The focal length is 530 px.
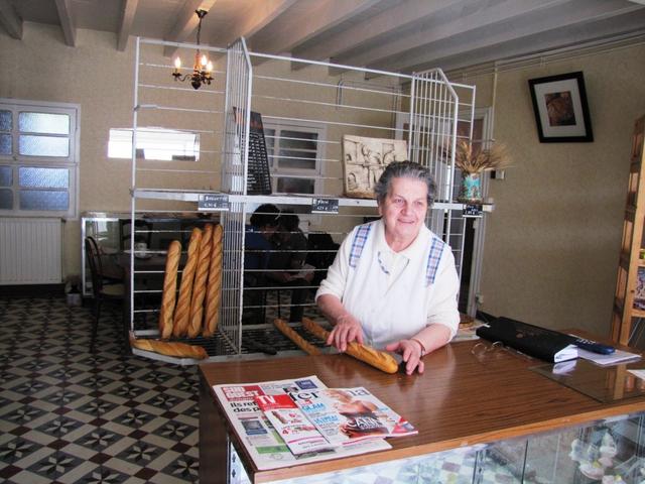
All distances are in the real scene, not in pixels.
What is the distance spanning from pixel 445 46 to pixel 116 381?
421cm

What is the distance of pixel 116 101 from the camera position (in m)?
6.16

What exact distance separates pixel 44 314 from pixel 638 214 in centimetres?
523

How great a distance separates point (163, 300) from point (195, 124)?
4.63 m

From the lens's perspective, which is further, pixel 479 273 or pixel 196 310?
pixel 479 273

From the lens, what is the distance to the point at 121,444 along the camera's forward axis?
2.91m

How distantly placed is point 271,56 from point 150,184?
13.3ft

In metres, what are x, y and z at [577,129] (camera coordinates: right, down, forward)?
(2.23, -0.98, 4.65)

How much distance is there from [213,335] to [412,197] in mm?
1259

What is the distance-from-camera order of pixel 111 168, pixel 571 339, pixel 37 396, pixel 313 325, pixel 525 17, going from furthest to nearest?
pixel 111 168
pixel 525 17
pixel 37 396
pixel 313 325
pixel 571 339

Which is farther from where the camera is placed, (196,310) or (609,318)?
(609,318)

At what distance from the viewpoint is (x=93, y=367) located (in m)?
4.00

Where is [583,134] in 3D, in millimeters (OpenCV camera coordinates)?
(2254, -929, 4621)

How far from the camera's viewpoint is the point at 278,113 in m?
6.89

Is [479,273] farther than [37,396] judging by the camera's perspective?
Yes

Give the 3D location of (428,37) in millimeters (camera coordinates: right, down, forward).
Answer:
(943, -1810, 4738)

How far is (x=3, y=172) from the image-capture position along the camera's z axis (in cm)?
588

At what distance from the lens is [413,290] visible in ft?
6.12

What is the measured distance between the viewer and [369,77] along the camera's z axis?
7.07 m

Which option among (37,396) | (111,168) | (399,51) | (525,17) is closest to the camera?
(37,396)

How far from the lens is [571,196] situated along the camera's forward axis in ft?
15.6

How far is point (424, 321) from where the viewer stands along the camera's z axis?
1875 millimetres

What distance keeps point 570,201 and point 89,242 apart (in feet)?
13.8
